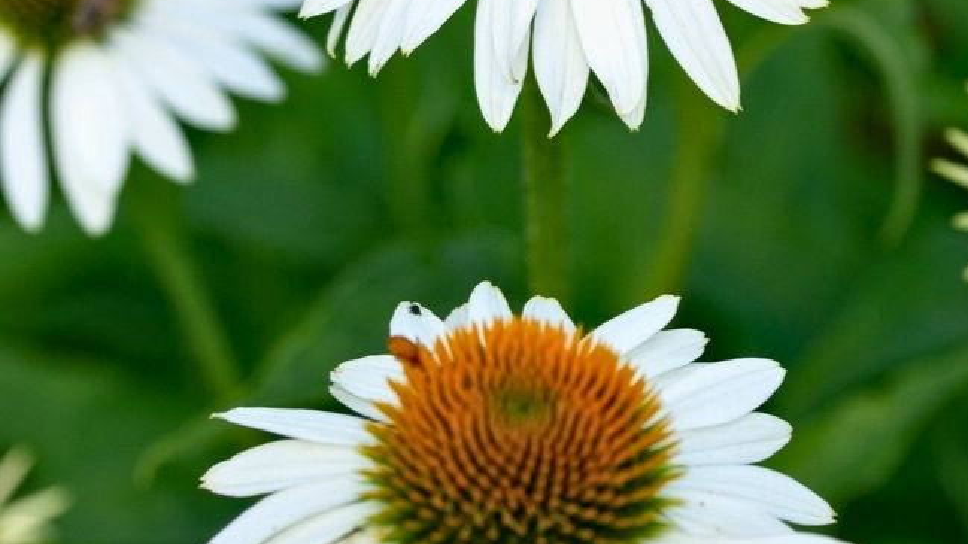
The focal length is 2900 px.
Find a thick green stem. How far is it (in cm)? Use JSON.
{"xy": [543, 200], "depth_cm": 39.0}
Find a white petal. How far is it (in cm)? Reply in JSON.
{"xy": [510, 12], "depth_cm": 35.8}
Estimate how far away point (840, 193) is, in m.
0.539
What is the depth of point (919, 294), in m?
0.477
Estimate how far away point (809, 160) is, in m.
0.537
